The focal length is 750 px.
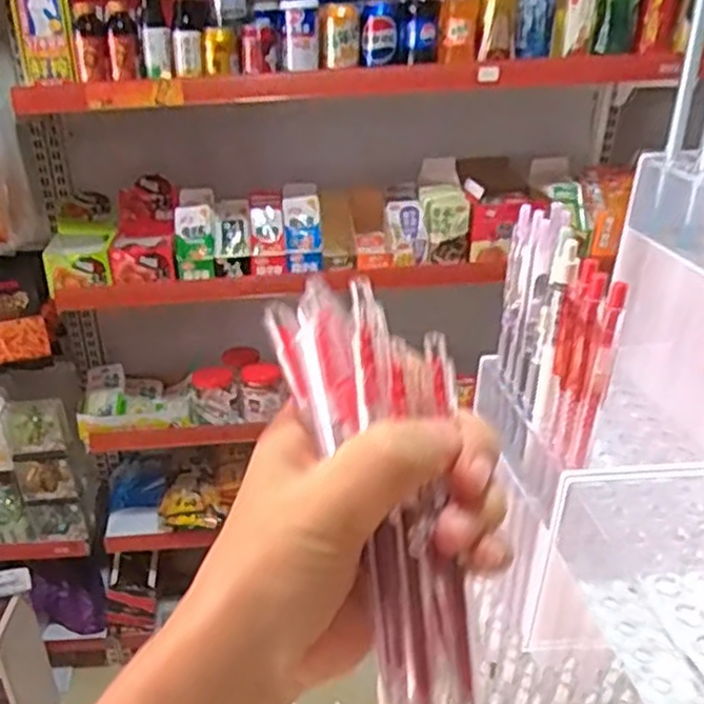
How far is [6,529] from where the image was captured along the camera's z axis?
5.111 feet

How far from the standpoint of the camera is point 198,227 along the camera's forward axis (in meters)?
1.454

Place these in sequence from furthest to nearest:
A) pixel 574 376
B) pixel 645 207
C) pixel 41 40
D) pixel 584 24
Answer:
pixel 584 24, pixel 41 40, pixel 645 207, pixel 574 376

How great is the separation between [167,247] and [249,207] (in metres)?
0.186

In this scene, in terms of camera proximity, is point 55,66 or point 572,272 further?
point 55,66

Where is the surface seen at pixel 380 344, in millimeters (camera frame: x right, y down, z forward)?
(8, 0, 241)

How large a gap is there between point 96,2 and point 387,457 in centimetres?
138.2

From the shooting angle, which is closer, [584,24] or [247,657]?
[247,657]

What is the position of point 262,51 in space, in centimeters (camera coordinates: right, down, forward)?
(-15.9, -48.3, 135.2)

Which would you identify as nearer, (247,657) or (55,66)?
(247,657)

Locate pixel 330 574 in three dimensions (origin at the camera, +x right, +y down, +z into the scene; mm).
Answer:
(-7, 68, 218)

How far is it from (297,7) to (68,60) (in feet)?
1.275

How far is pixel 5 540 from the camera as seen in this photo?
1555 millimetres

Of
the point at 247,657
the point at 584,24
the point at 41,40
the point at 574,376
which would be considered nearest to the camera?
the point at 247,657

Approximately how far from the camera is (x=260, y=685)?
22.8 centimetres

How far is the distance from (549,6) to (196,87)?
0.599 m

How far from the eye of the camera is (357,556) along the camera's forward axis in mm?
222

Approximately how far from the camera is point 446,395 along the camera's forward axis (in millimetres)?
250

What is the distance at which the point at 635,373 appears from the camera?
47.5cm

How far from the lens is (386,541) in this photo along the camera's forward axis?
23.2 cm

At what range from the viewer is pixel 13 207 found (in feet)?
4.544

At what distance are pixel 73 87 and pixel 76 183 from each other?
0.352m
